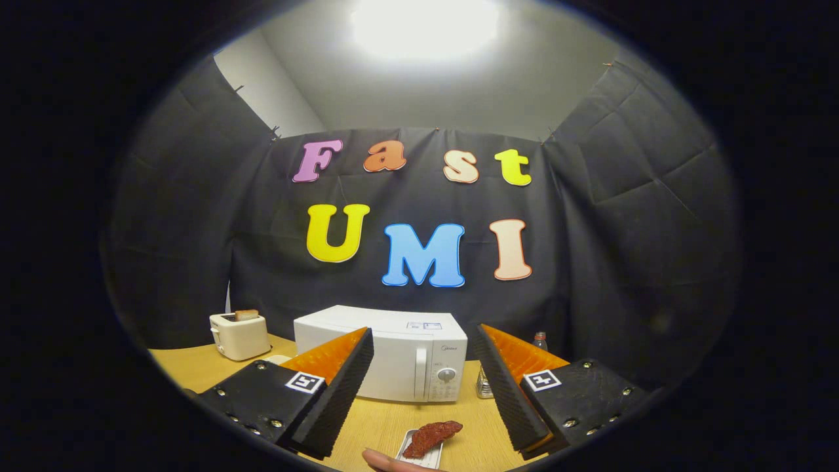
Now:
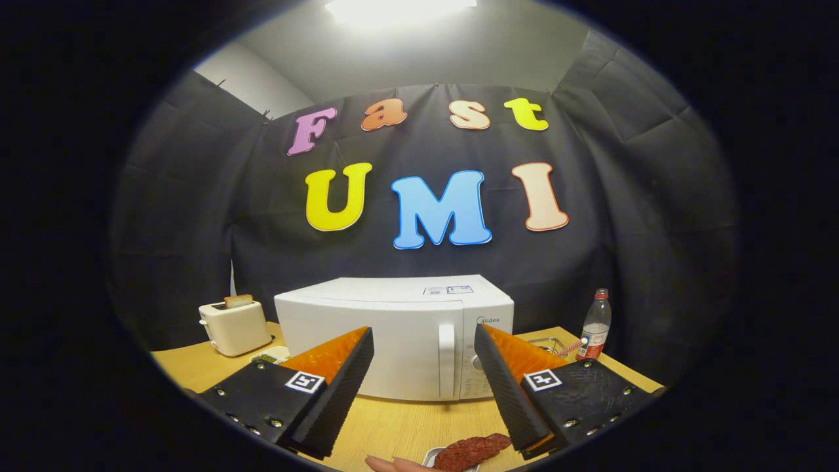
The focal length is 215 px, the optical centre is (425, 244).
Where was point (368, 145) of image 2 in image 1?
[368, 186]
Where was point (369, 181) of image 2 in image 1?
[366, 222]
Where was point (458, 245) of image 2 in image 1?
[436, 287]
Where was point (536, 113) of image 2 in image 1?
[522, 166]
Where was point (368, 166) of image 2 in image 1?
[366, 209]
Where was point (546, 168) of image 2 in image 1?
[520, 224]
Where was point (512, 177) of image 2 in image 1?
[489, 232]
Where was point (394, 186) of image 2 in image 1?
[387, 230]
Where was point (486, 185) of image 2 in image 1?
[465, 238]
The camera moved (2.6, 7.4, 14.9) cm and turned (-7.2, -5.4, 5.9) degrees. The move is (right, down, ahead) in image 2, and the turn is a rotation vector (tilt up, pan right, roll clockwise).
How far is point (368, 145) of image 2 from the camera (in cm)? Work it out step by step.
Same point in image 1: (368, 186)
Lens distortion: too large to triangulate
Estimated depth: about 81.8 cm
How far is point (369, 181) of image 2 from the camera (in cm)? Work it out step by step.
Same point in image 1: (366, 222)
Lens distortion: too large to triangulate
Estimated depth: about 78.5 cm
